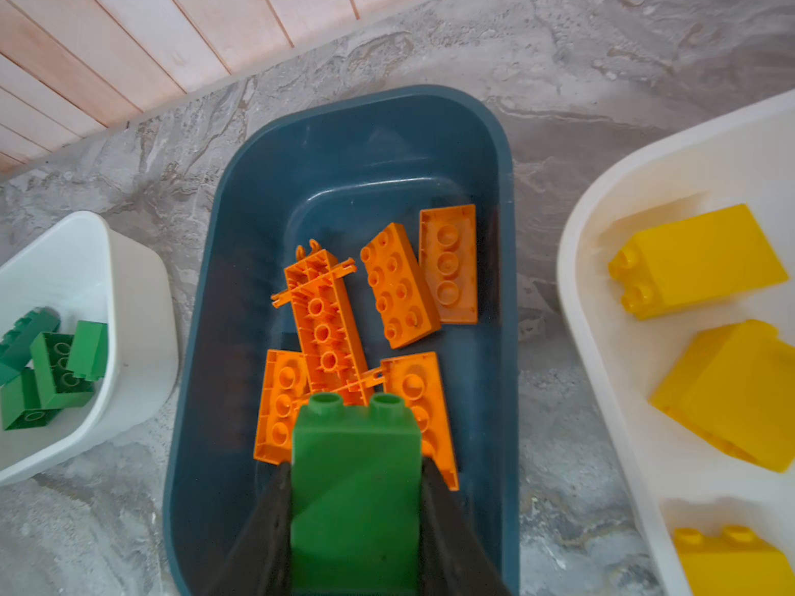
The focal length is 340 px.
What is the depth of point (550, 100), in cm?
20.8
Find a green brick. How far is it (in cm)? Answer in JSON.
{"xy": [356, 493], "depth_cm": 8.1}
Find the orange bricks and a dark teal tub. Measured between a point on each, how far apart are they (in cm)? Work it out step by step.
Orange bricks: at (400, 292), depth ≈ 19.6 cm
Dark teal tub: at (359, 159), depth ≈ 22.2 cm
Difference across the image ≈ 8.3 cm
Depth difference = 22.2 − 19.6 = 2.6 cm
Straight-line distance = √(difference across the image² + depth difference²) = √(8.3² + 2.6²) = 8.7 cm
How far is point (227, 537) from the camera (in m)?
0.190
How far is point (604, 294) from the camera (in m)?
0.169
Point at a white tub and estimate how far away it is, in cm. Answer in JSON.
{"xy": [56, 260], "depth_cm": 29.9}
